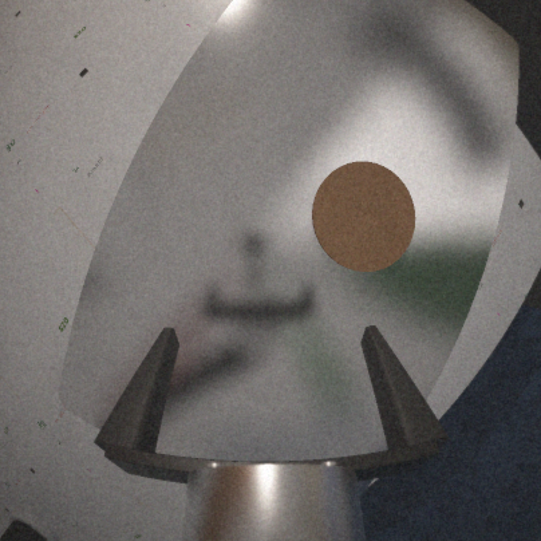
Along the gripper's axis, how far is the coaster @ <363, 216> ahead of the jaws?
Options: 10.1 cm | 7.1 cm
10.1 cm

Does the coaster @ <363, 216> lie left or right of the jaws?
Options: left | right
right

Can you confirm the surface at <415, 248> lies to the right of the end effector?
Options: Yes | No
Yes

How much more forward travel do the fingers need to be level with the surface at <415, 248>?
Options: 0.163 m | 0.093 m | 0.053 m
0.093 m

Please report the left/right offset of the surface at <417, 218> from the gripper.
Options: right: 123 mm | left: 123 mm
right: 123 mm

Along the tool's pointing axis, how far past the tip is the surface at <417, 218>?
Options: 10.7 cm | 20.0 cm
10.7 cm

